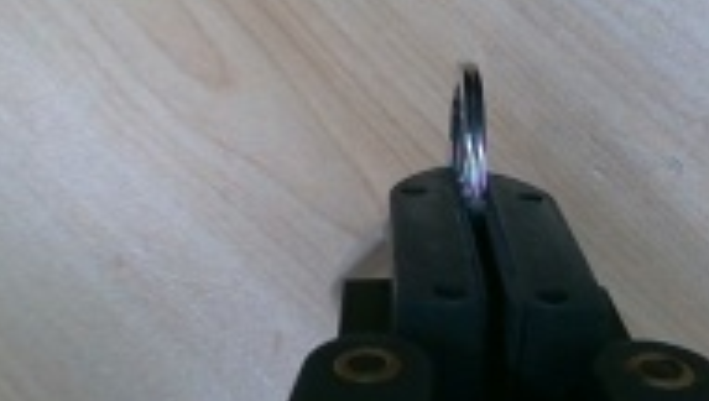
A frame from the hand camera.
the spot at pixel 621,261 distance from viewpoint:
14.9 cm
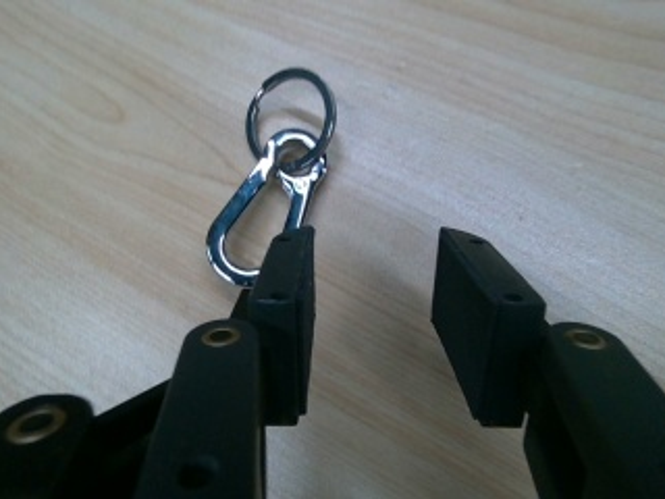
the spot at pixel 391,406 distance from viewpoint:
11.5 cm
